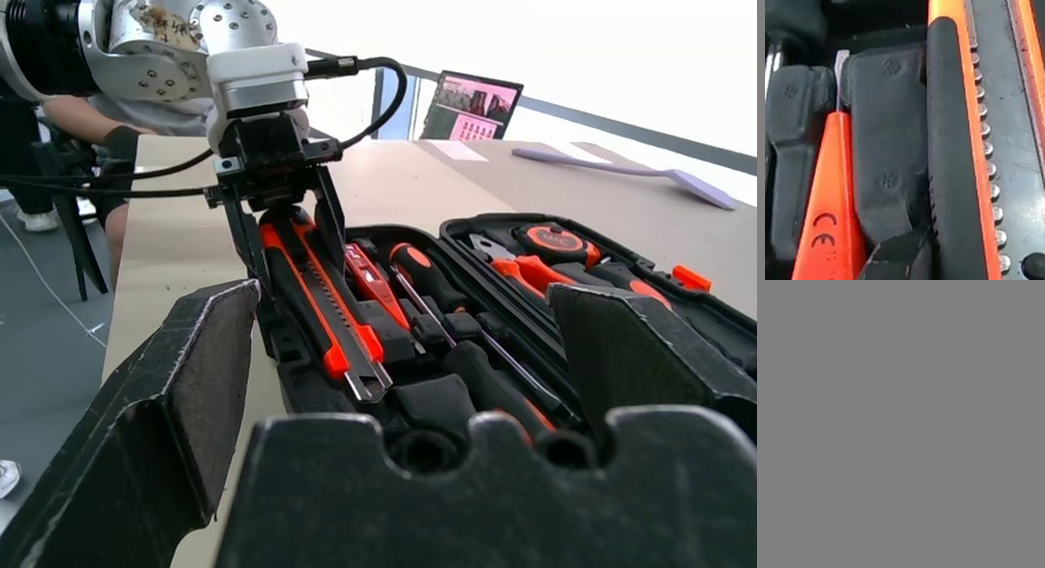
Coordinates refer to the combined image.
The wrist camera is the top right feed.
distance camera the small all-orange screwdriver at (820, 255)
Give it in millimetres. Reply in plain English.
It's 115 mm away.

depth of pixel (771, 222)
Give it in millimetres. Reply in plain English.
Somewhere near 134 mm.

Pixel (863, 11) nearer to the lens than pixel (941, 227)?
No

